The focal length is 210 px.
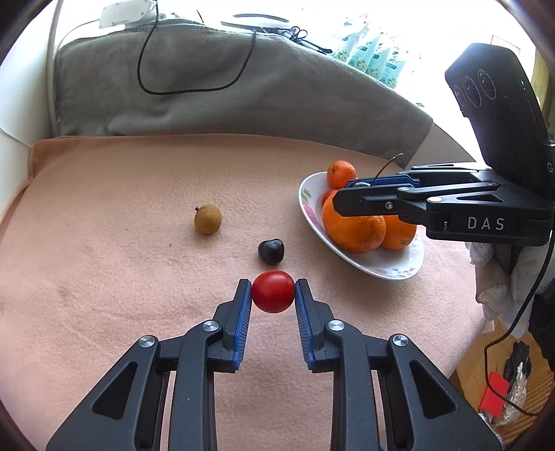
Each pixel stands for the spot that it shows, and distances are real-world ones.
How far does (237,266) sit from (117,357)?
12.9 centimetres

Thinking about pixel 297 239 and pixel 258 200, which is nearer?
pixel 297 239

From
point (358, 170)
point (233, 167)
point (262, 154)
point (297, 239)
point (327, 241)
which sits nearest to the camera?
point (327, 241)

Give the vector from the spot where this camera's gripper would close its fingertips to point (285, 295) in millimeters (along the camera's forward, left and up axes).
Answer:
(-20, -6, 0)

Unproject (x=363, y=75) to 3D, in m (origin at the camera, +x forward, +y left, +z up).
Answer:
(0.295, -0.169, 0.290)

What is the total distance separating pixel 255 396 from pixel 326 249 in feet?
0.53

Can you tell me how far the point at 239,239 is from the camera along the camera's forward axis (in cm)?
20.6

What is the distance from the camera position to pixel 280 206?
0.831ft

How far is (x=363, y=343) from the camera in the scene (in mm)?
65

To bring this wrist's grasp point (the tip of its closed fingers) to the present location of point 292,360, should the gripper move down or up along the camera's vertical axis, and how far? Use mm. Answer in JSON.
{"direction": "down", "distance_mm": 61}

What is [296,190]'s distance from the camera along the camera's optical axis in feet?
0.94

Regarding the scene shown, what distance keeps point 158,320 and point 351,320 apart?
16.0 cm

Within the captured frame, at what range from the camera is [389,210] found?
0.354 feet

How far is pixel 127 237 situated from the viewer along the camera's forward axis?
0.551ft

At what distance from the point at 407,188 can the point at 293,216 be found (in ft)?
0.52

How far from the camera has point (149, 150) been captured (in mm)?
263

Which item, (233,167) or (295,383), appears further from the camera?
(233,167)

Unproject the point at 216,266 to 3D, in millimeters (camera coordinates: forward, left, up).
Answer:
(177, 49, -32)

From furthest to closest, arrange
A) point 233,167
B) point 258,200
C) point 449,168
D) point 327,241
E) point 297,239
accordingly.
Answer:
1. point 233,167
2. point 258,200
3. point 297,239
4. point 327,241
5. point 449,168

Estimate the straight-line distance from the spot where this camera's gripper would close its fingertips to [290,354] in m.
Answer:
0.06

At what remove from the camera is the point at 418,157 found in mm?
497

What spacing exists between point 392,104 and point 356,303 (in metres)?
0.42

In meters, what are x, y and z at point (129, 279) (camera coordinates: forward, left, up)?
(0.142, 0.118, -0.041)

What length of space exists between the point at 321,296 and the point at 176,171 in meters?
0.23

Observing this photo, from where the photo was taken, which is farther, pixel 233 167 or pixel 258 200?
pixel 233 167

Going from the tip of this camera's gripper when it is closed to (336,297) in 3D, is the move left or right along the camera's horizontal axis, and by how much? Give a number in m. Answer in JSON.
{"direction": "right", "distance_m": 0.058}

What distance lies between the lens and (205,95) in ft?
0.84
